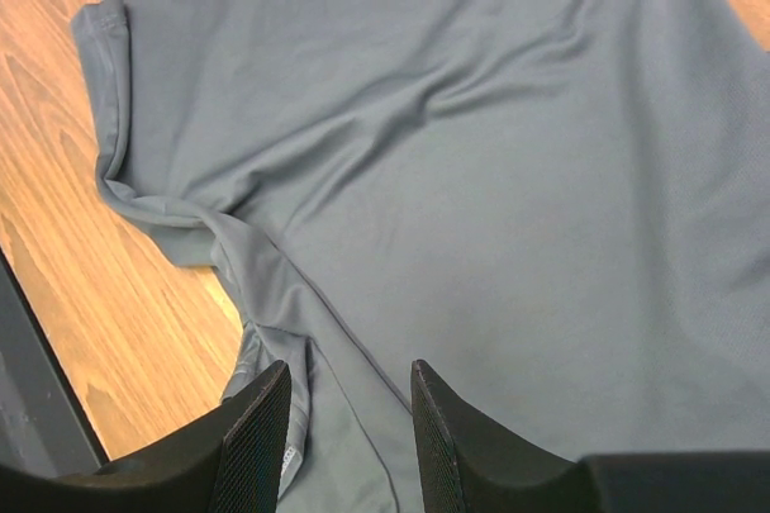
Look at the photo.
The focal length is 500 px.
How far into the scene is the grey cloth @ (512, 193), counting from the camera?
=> around 27.8 cm
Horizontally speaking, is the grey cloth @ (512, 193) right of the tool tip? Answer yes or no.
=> yes
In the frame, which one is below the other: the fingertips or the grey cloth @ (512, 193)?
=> the fingertips
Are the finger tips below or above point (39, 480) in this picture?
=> above
